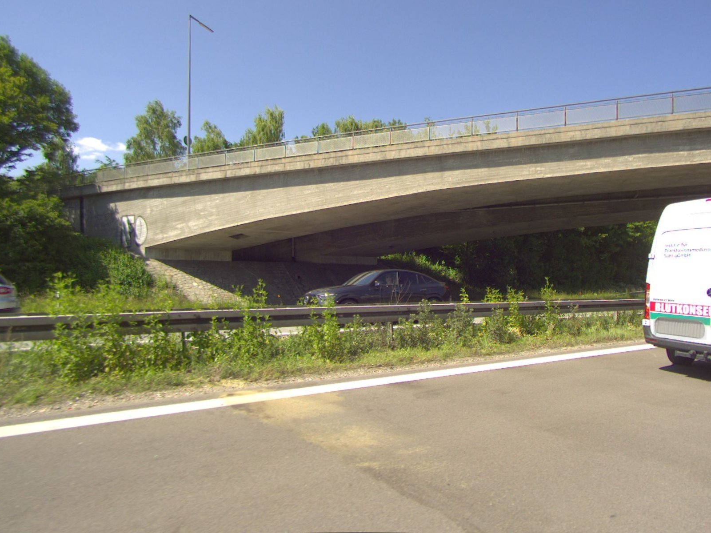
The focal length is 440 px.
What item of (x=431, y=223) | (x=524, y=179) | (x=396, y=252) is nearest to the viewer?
(x=524, y=179)

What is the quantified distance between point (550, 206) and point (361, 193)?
14.0m

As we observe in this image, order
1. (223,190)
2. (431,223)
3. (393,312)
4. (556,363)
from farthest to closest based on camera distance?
(431,223) → (223,190) → (393,312) → (556,363)

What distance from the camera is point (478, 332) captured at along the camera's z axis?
9.50 meters

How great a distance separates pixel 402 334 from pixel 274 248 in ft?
97.8

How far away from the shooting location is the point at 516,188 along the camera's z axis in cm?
2311

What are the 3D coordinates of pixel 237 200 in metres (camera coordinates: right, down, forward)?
(-7.11, -3.85, 26.62)

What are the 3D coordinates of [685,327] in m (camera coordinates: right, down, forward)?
(3.86, 0.68, 5.04)

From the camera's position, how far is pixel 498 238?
4043 cm

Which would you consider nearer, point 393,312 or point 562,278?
point 393,312

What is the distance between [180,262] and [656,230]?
29.1 metres

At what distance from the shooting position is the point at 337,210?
25.9 m

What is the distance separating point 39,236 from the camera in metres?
24.0

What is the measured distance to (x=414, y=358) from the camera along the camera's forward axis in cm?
713

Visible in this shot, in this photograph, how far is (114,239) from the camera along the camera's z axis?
3041 cm

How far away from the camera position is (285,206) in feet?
83.2

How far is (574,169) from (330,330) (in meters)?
16.8

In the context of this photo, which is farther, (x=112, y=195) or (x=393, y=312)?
(x=112, y=195)

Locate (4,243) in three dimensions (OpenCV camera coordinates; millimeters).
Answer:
(-18291, -1174, 23060)

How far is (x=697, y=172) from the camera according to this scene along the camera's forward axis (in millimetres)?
20686

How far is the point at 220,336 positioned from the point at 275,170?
20.0 metres

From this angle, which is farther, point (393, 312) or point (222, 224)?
point (222, 224)

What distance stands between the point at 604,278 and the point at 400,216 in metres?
30.4
